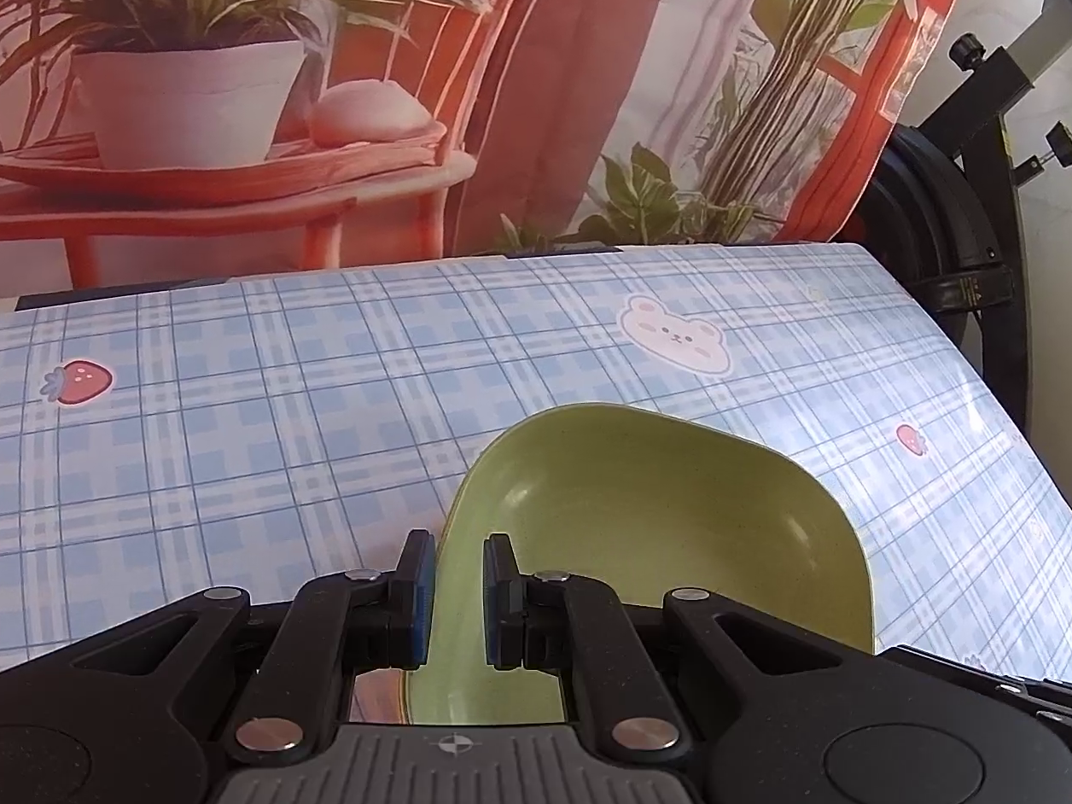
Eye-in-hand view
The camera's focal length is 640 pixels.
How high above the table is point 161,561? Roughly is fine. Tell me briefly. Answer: Point 161,561 is 0 millimetres above the table.
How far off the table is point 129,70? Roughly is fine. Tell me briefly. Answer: Point 129,70 is 60 millimetres above the table.
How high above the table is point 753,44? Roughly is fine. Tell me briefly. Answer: Relative to the table, the height of point 753,44 is 119 millimetres.
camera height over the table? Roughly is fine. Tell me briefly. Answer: The camera is 202 millimetres above the table.
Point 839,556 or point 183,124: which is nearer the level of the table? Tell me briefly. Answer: Of point 839,556 and point 183,124, point 183,124 is lower.
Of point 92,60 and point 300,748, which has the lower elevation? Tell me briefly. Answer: Of point 92,60 and point 300,748, point 92,60 is lower.
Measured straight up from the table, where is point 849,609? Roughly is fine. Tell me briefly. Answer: Point 849,609 is 56 millimetres above the table.
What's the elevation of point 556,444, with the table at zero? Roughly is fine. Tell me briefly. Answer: Measured up from the table, point 556,444 is at 51 millimetres.
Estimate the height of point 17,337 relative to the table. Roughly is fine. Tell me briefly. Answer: Point 17,337 is 0 millimetres above the table.
